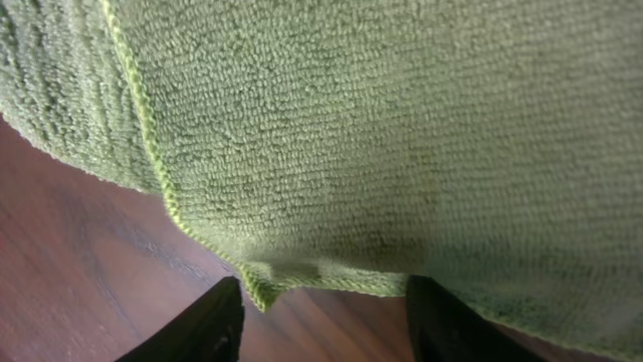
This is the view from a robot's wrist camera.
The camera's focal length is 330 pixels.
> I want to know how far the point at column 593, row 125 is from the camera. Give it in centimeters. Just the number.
6.6
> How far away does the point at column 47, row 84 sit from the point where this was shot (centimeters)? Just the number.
8.0
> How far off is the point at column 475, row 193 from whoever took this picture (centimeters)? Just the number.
7.1
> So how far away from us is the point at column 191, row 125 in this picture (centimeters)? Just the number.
7.5
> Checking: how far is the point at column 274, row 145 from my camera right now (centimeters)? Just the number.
7.5
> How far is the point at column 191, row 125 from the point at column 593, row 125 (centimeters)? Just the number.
8.6
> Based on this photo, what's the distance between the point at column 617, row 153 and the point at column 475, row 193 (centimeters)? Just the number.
2.8
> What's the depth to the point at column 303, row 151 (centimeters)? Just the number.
7.4
